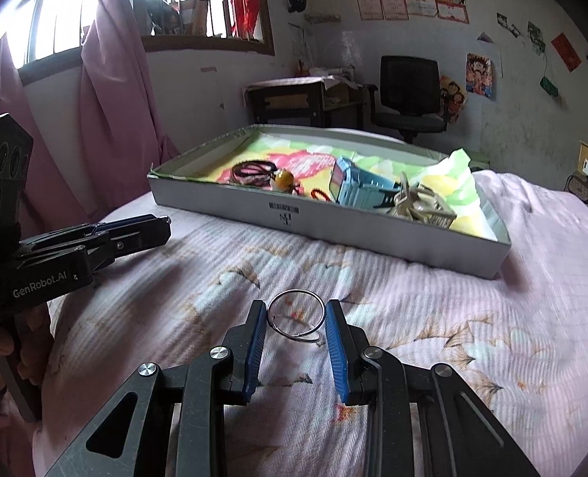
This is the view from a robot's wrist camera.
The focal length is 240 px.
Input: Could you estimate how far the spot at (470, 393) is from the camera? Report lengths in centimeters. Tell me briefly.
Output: Looks like 4.6 cm.
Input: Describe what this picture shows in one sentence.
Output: A black two-fingered gripper is over a table covered with a pale patterned cloth, with a thin ring between its fingers and a shallow grey box of small items further back.
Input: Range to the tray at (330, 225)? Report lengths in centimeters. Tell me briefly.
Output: 16.9 cm from the camera.
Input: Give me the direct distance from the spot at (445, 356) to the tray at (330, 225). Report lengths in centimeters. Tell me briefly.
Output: Around 11.5 cm, point to point.
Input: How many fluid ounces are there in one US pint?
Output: 16 US fluid ounces
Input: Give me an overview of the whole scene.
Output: A table covered with a pale cloth with a dark, vine-like pattern fills most of the view, with black gripper fingers reaching in from the bottom and another black gripper at the left. A shallow grey box with a colourful lining holds several small items. Behind the table are a black office chair, a window with pinkish curtains and a wall with papers stuck on it.
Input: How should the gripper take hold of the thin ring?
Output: Gently, by its outer edges
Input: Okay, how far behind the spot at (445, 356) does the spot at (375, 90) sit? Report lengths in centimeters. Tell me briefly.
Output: Approximately 130.2 cm.
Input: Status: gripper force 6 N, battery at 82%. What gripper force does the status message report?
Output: 6 N
